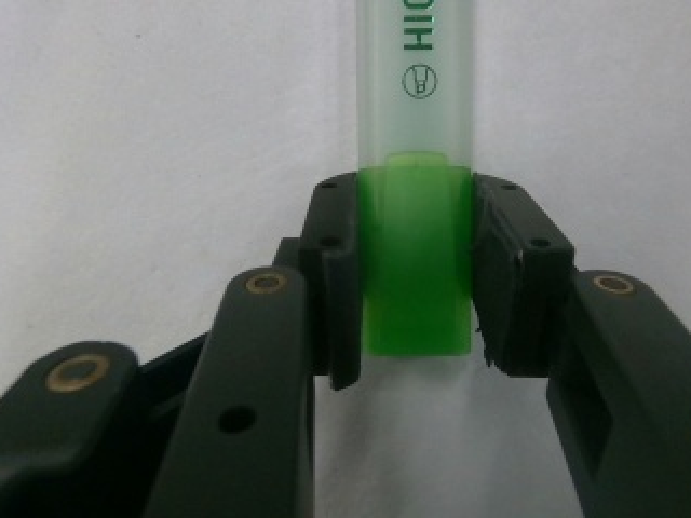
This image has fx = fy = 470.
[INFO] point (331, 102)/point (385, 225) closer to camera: point (385, 225)
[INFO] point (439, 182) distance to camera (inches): 3.6
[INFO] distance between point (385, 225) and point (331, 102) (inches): 1.5
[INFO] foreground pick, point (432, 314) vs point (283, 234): point (432, 314)
